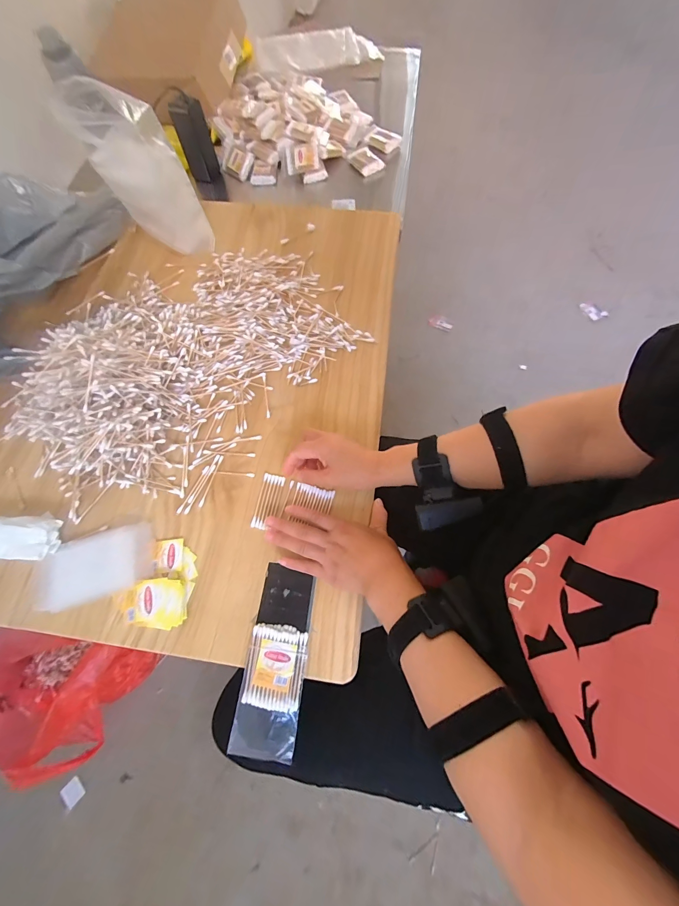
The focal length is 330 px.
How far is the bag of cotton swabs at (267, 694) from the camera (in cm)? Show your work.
Endpoints: (280, 626), (257, 760)
Physical size ≈ 14.2 cm
Size in pixels = √((280 − 257)² + (760 − 626)²) = 136 px
Depth = focal length × physical size ÷ size in pixels = 330 × 14.2 ÷ 136 = 34.5 cm
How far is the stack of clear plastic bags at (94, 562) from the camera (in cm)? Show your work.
Endpoints: (35, 586), (153, 549)
Physical size ≈ 14.8 cm
Size in pixels = √((153 − 35)² + (586 − 549)²) = 124 px
Depth = focal length × physical size ÷ size in pixels = 330 × 14.8 ÷ 124 = 39.4 cm
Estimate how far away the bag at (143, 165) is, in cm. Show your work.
Endpoints: (78, 75), (204, 253)
Physical size ≈ 34.3 cm
Size in pixels = √((204 − 78)² + (253 − 75)²) = 218 px
Depth = focal length × physical size ÷ size in pixels = 330 × 34.3 ÷ 218 = 51.9 cm
